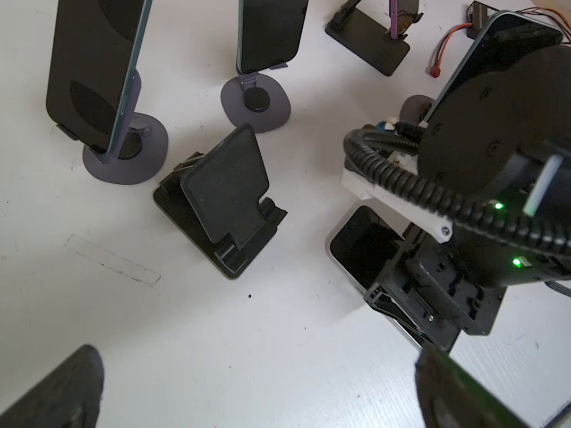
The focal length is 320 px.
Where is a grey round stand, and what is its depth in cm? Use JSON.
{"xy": [253, 98], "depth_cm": 38.3}
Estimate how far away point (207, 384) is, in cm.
26.4
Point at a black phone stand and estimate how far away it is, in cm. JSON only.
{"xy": [209, 194], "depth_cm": 22.6}
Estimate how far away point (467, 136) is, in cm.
14.1
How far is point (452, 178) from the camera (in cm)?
14.1
